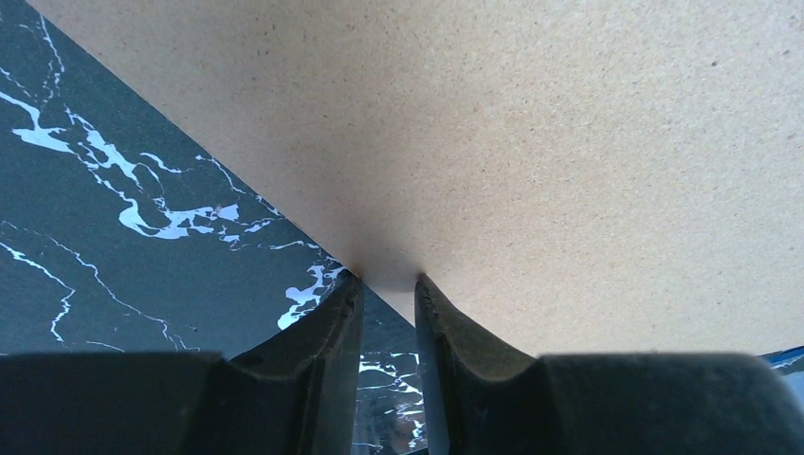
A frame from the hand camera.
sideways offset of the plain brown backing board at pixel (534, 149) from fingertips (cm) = right: 3.9
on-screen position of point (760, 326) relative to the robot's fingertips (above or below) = below
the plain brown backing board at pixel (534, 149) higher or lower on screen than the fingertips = higher
